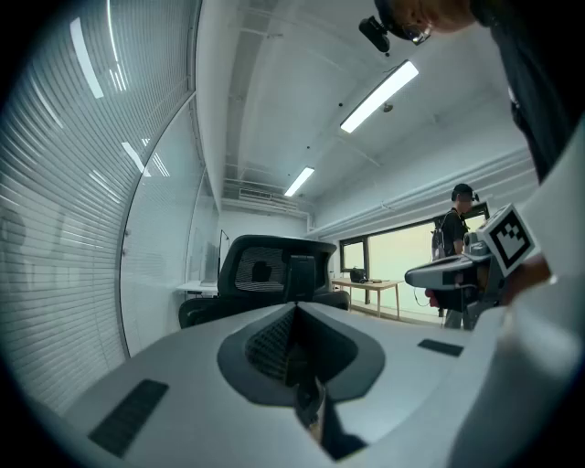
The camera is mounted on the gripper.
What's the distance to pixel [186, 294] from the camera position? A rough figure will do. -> 131 cm
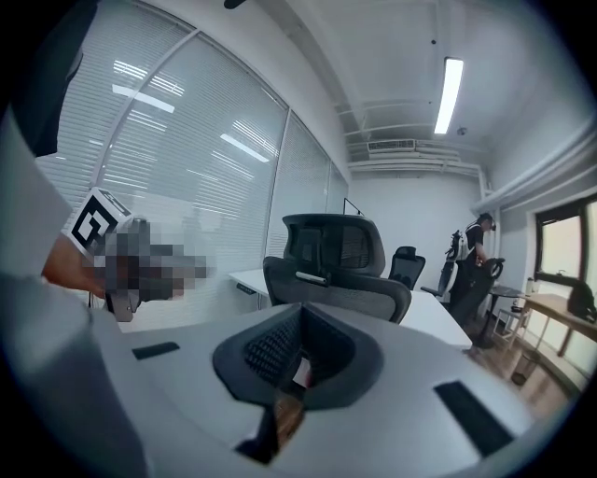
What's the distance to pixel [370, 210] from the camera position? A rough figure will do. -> 286 cm
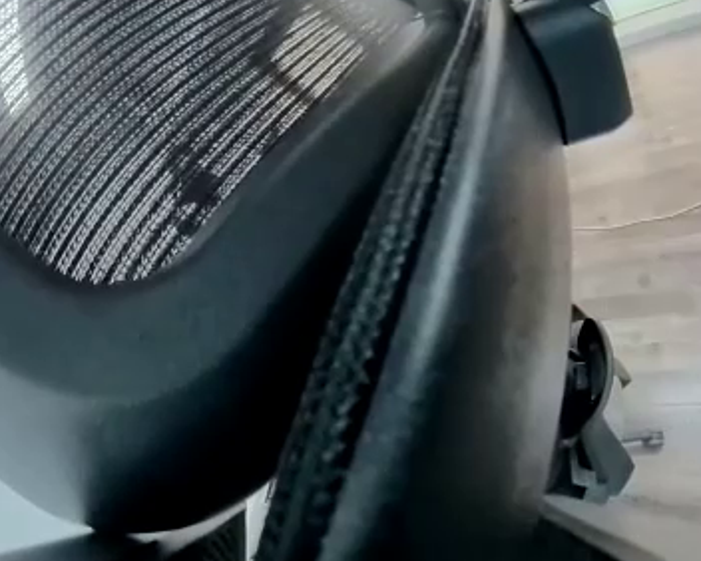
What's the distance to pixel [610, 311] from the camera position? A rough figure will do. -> 81 cm
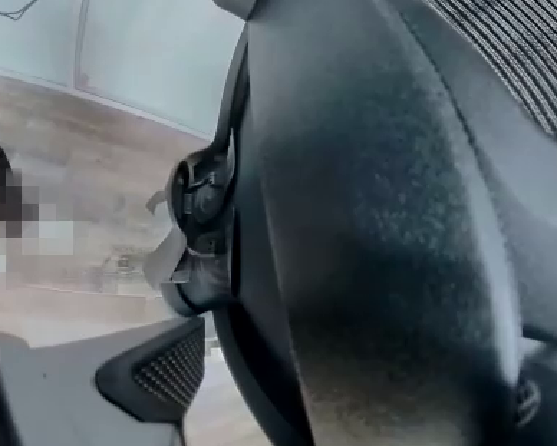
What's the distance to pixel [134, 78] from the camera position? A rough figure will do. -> 77 cm
